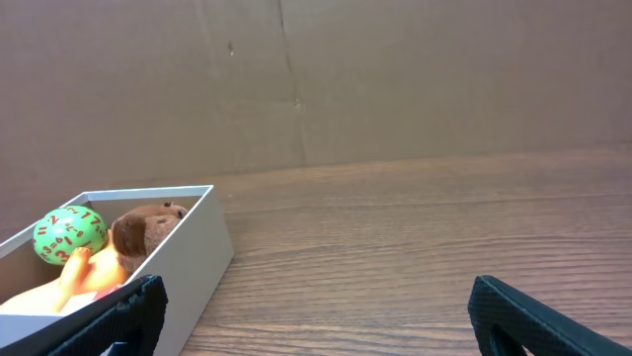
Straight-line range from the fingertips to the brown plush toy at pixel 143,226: 27 cm.
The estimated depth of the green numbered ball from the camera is 34 cm.
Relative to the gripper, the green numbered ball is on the left.
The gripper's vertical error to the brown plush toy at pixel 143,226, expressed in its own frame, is 10 cm down.
